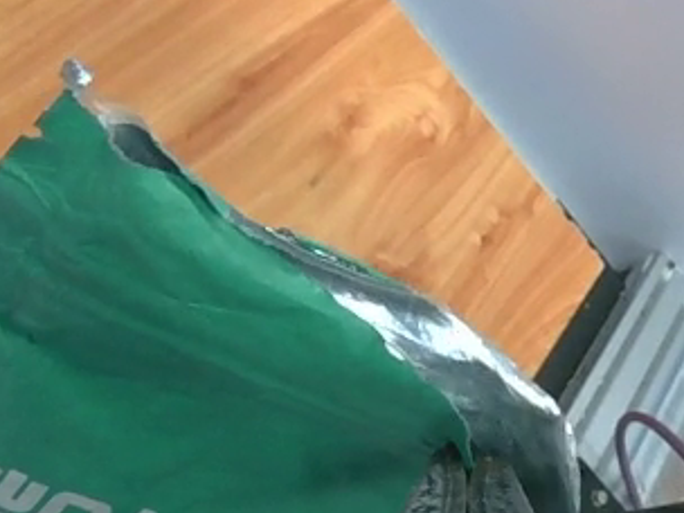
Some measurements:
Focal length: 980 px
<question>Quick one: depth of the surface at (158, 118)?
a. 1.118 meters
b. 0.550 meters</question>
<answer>b. 0.550 meters</answer>
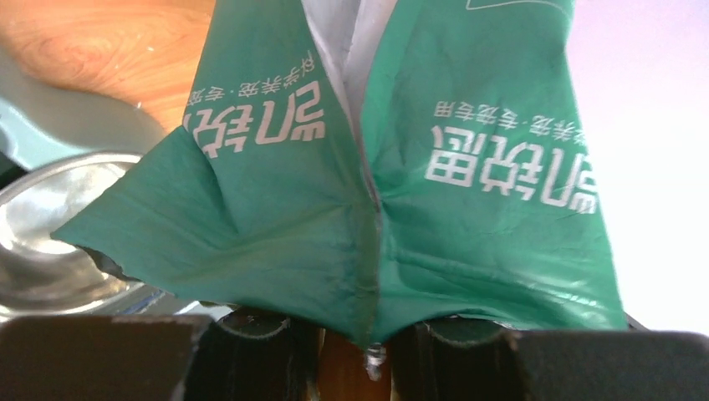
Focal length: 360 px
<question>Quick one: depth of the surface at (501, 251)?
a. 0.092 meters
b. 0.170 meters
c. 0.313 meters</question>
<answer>a. 0.092 meters</answer>
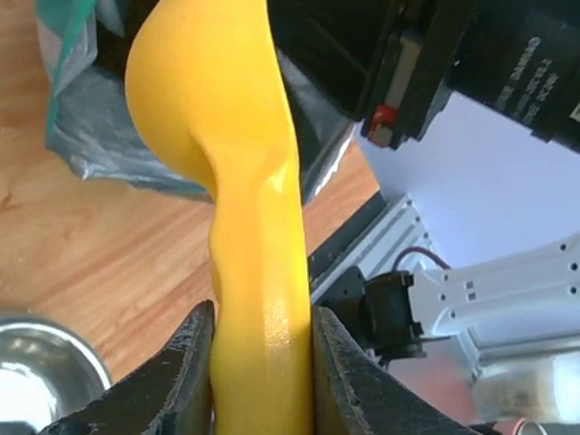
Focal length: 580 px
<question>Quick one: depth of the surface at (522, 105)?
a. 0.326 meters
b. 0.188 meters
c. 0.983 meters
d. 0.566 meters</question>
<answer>b. 0.188 meters</answer>
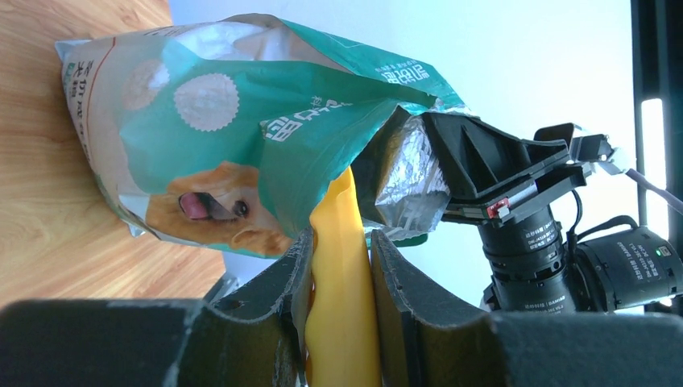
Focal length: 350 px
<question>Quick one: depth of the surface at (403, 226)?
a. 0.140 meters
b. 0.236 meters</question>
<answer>b. 0.236 meters</answer>
